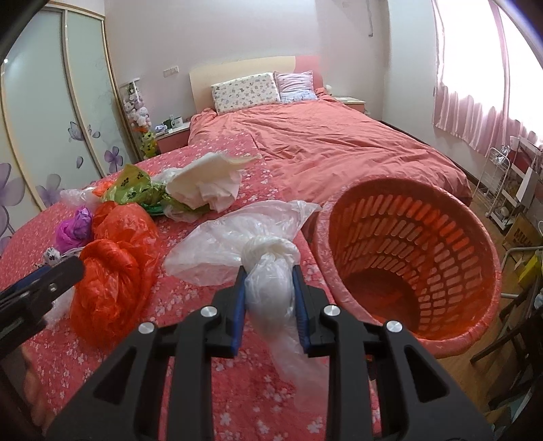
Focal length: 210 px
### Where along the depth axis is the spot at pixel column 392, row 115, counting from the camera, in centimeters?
Depth: 238.1 cm.

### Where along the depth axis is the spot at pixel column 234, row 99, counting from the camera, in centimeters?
About 184.5 cm from the camera.

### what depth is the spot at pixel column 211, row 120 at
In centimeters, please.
Its depth is about 174.0 cm.

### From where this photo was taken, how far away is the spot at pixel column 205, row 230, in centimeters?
Looks like 16.3 cm.

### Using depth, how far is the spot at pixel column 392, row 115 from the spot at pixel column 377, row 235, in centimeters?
Just about 300.6 cm.

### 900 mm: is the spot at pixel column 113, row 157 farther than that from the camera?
yep

